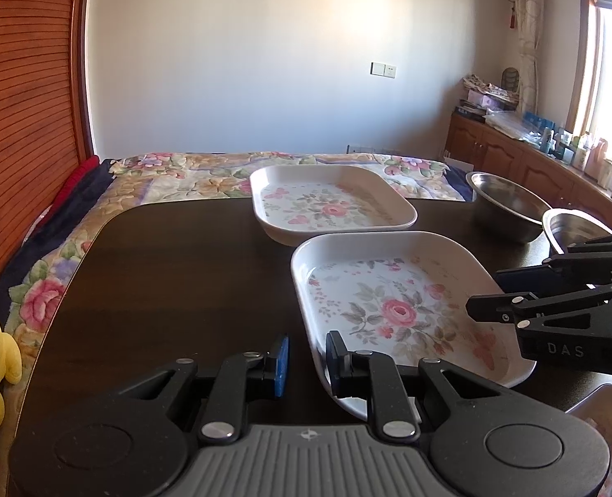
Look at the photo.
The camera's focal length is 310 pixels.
distance from camera to the point at x=224, y=97 (centimetres) = 167.1
the point at x=50, y=338 camera depth (centimetres) = 14.6
the point at x=498, y=79 / the point at x=50, y=338 distance (centimetres) = 263.3
the point at x=183, y=263 camera range (centimetres) = 22.2
the point at x=498, y=79 depth (from camera) (centimetres) = 172.5
the point at x=183, y=263 to the point at x=425, y=380 straight line (centimetres) = 19.3
estimated depth of the point at x=533, y=252 (centimetres) = 28.2
